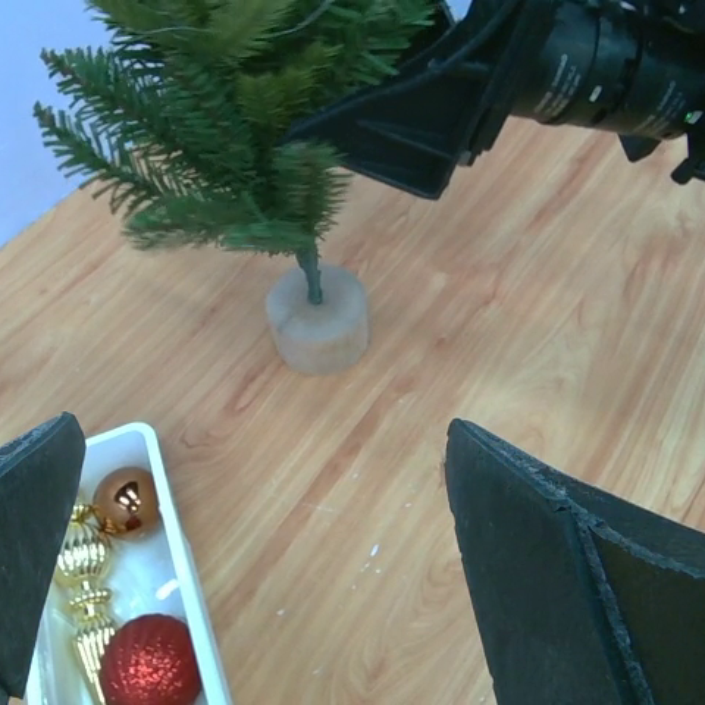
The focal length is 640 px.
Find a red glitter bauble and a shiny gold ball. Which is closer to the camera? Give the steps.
Red glitter bauble: at (149, 669), depth ~ 32.9 cm
Shiny gold ball: at (128, 505), depth ~ 40.4 cm
Depths: 32.9 < 40.4
Closer to the camera: red glitter bauble
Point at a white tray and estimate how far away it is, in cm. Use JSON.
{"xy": [153, 579], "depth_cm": 41.0}
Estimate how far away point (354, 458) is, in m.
0.45
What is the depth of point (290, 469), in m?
0.45
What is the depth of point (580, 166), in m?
0.60
